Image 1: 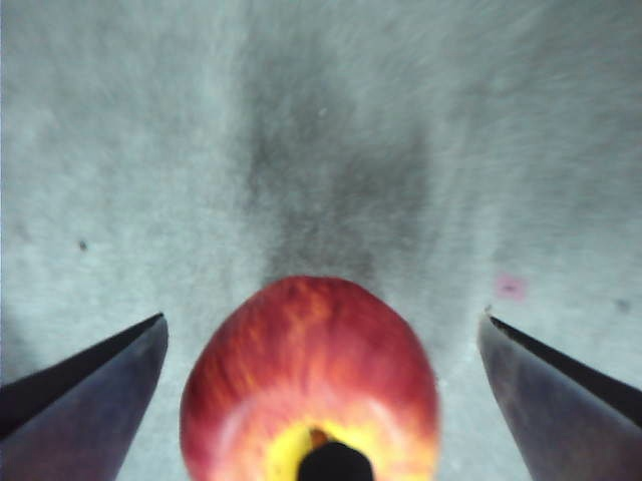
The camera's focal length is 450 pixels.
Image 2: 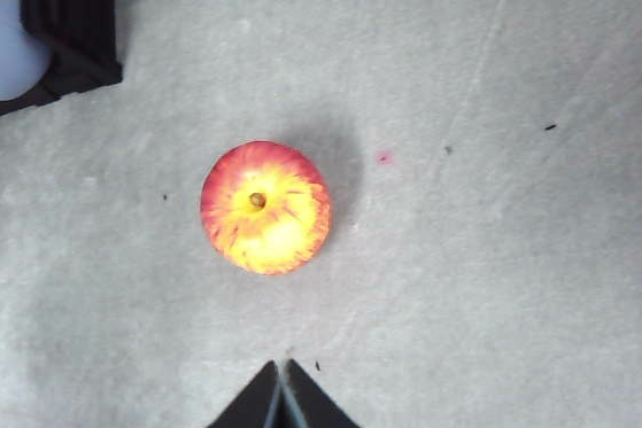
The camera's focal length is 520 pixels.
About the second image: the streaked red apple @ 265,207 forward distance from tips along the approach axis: 15.5 centimeters.
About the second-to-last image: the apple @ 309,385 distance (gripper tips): 3.1 centimeters.
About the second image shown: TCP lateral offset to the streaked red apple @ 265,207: Left 1.0 centimeters.
